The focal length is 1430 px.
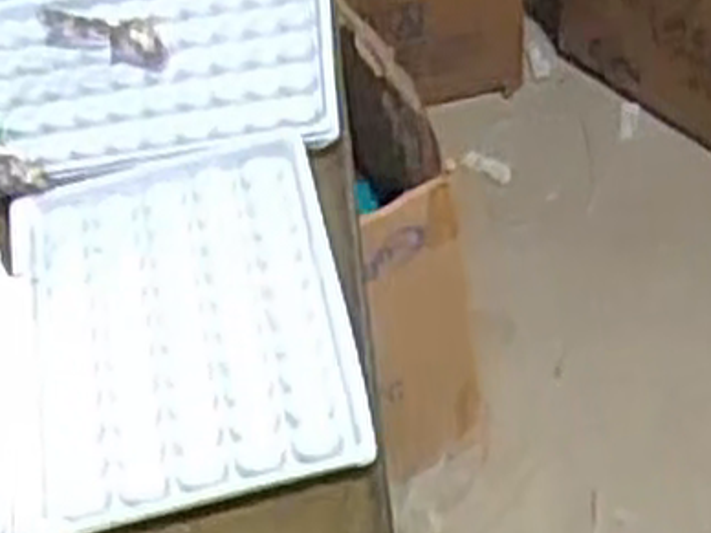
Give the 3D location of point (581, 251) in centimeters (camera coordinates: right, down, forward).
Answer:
(21.1, -1.4, 132.6)

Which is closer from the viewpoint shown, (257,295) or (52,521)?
(52,521)

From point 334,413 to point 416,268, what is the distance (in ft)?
2.142

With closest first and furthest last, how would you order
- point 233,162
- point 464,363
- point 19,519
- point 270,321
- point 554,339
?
point 19,519 → point 270,321 → point 233,162 → point 464,363 → point 554,339

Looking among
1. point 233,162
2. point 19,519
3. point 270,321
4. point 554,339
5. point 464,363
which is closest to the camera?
point 19,519

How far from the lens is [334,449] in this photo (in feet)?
1.254

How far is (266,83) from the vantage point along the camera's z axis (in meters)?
0.485

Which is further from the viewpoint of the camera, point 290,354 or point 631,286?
point 631,286

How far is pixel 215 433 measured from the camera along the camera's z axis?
1.289 ft

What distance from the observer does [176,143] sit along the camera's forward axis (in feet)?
1.542

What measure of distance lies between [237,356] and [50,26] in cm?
16.6

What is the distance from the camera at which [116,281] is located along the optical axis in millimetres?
438

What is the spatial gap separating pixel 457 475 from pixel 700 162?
0.423 m

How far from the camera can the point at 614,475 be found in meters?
1.178

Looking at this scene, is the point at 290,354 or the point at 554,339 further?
the point at 554,339

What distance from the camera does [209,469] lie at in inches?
15.17

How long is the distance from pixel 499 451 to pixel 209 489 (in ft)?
2.744

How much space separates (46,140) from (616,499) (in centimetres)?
79.5

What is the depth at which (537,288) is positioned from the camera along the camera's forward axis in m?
1.296

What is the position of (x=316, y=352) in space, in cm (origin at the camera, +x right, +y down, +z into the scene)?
(-1.1, 2.4, 40.0)

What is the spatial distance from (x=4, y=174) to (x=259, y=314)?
0.335ft

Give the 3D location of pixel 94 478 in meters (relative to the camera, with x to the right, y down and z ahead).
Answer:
(-0.069, 0.057, 0.384)

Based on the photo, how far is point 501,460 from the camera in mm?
1192
